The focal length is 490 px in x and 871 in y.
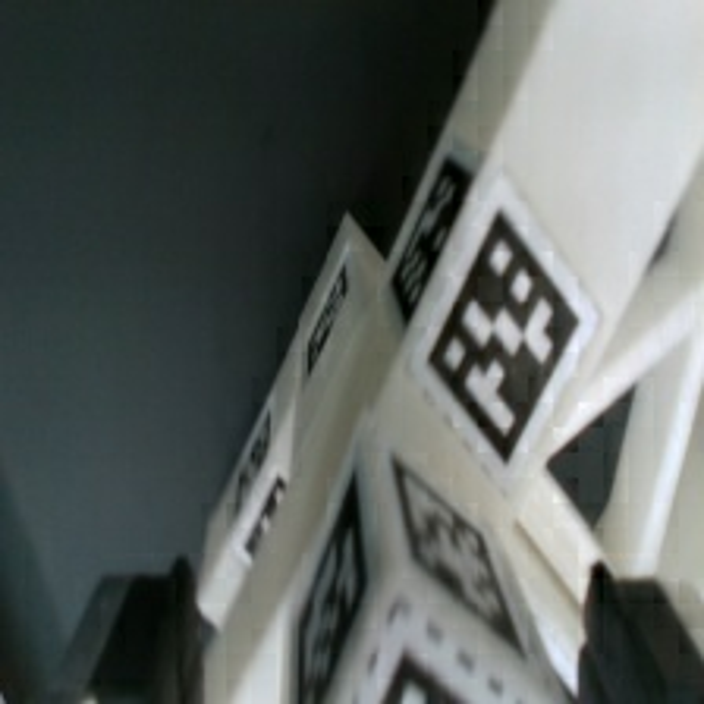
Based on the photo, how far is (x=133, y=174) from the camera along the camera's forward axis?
6.89 inches

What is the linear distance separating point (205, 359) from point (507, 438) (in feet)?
0.427

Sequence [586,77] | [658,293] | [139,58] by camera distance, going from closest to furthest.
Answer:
[586,77], [658,293], [139,58]

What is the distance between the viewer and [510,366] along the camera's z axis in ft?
0.291

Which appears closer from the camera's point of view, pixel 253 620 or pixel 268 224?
pixel 253 620

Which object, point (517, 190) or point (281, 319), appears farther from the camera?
point (281, 319)

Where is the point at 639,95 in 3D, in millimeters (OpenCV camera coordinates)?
(46, -23, 82)

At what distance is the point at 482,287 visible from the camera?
0.086 meters

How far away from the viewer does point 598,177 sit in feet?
0.275

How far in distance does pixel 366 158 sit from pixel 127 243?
0.088 meters

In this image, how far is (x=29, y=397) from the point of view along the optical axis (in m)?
0.187

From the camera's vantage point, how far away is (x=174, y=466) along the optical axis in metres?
0.197

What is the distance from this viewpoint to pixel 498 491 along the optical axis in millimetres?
93

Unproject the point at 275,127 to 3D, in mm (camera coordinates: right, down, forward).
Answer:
(-29, -44, 176)

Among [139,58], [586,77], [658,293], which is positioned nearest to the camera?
[586,77]

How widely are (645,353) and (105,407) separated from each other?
7.04 inches

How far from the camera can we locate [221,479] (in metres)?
0.199

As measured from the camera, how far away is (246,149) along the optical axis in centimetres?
17.6

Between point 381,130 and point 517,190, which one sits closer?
point 517,190

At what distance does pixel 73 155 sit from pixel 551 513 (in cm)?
16.5

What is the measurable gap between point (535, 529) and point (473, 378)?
0.109 feet

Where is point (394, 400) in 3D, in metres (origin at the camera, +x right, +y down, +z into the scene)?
(0.007, 0.005, 0.088)

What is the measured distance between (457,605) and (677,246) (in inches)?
3.02
